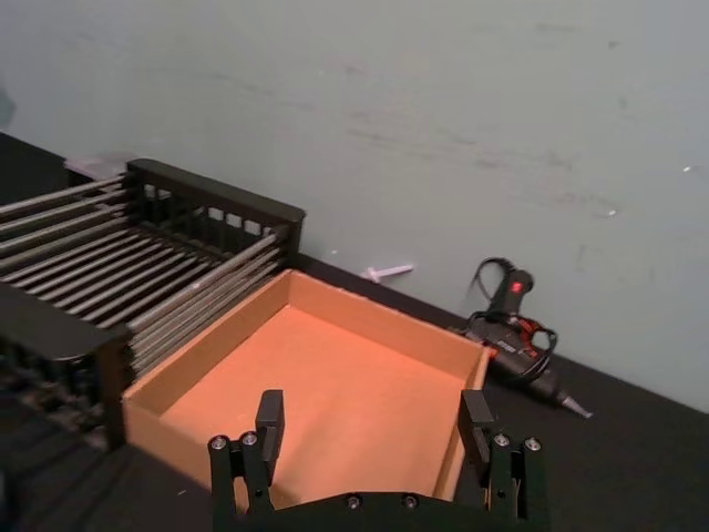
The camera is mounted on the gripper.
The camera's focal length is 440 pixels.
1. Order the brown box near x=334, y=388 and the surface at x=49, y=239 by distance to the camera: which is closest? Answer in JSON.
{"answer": "brown box near x=334, y=388"}
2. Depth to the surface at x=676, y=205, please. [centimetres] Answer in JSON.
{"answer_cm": 36.6}
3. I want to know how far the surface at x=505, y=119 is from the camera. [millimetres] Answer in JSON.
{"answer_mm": 397}
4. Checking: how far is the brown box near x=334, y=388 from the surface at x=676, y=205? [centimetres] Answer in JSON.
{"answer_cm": 32.6}
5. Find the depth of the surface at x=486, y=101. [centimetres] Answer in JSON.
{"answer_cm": 39.9}
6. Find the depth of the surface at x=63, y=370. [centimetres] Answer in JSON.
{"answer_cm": 26.5}
